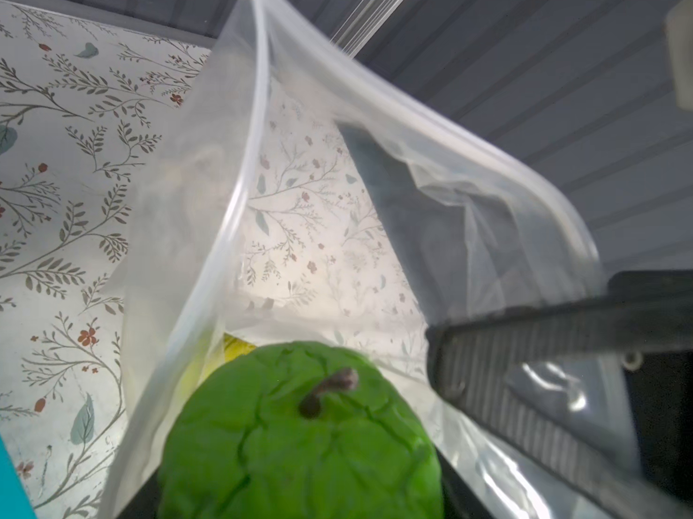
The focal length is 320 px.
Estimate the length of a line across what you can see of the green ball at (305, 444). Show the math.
True size ≈ 5.9 cm
Opposite edges: (164, 444), (432, 444)
Size in pixels = 432 − 164 = 268 px
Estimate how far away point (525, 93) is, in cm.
45.0
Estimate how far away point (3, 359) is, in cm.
22.1
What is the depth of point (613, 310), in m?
0.066
